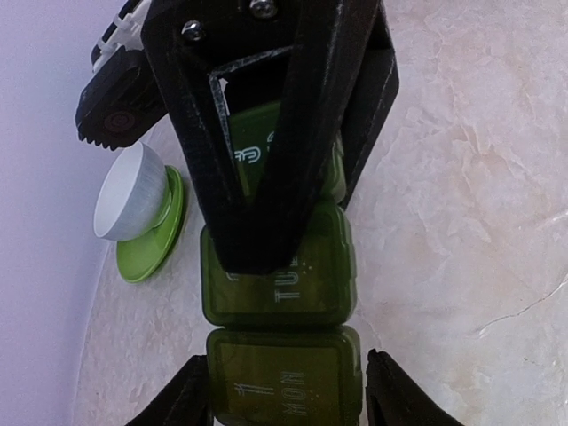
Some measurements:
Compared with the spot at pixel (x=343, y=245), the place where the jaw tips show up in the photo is lower.
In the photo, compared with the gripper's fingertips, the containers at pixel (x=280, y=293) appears higher.
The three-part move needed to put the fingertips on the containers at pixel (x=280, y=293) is 0 cm left, 4 cm up and 1 cm back.
